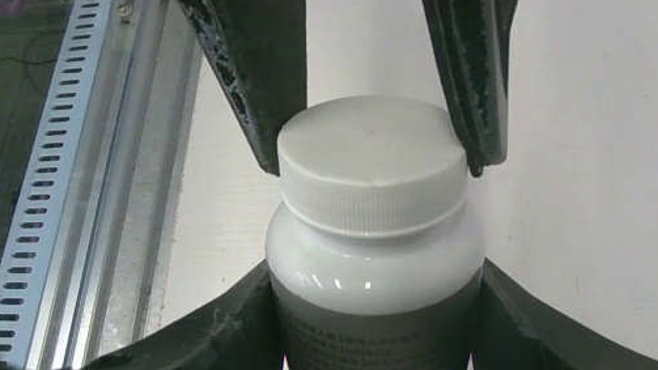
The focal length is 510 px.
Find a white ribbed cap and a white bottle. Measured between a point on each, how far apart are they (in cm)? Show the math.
White ribbed cap: at (373, 165), depth ≈ 9.5 cm
White bottle: at (376, 243), depth ≈ 9.6 cm
Offset in the image plane ≈ 1.5 cm
Depth offset = 9.6 − 9.5 = 0.1 cm
Distance = √(offset in the image plane² + depth offset²) = √(1.5² + 0.1²) = 1.5 cm
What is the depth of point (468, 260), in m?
0.107
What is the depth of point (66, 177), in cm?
37.7
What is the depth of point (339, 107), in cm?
11.2
